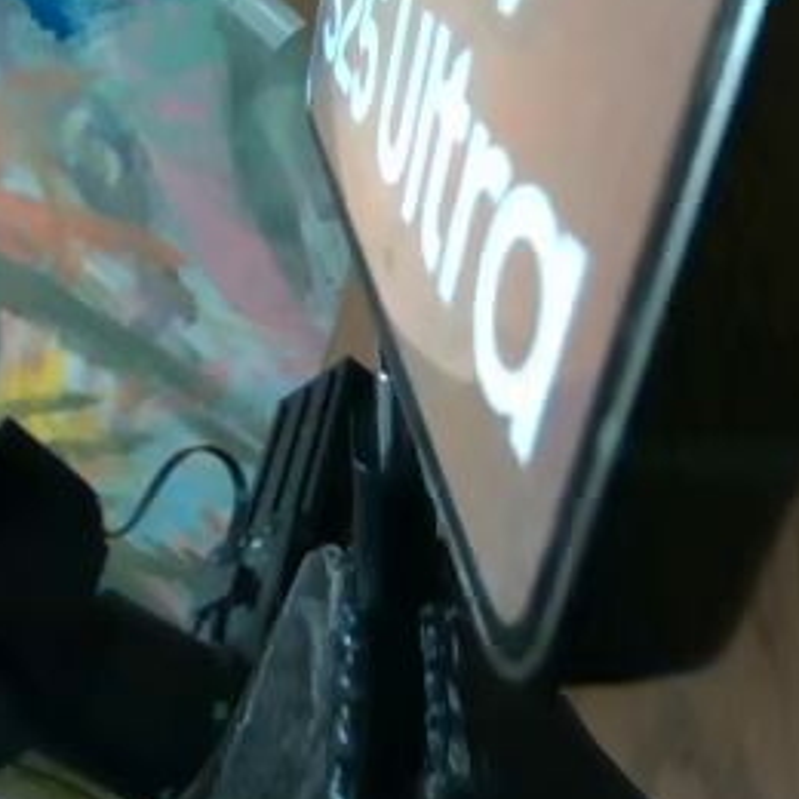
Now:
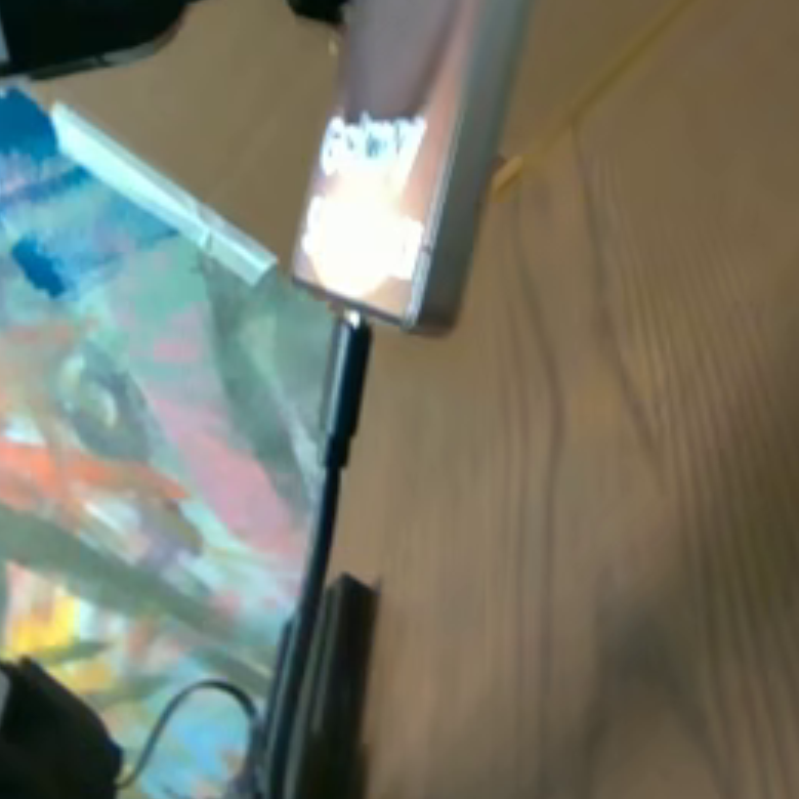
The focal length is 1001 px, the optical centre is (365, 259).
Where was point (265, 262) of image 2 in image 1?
[291, 26]
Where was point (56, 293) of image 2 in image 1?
[64, 36]
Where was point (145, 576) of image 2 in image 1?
[138, 338]
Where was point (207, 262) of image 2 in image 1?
[228, 19]
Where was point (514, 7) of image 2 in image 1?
moved
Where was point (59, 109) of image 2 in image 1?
out of view
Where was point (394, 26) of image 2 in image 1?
out of view
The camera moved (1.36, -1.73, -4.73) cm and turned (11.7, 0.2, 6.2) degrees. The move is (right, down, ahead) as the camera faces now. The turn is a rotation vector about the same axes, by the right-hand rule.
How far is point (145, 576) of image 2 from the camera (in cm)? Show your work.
In image 1: (138, 338)
Lens distortion: small
With the camera's turn undone = (138, 338) rotated by (-11.7, -0.2, -6.2) degrees = (147, 576)
Disparity in x = 147 - 145 = 2 px, too small to triangulate
Depth ≈ 111.8 cm
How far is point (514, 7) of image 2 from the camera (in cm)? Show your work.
In image 1: it moved, so can't triangulate
Depth ≈ 16.1 cm
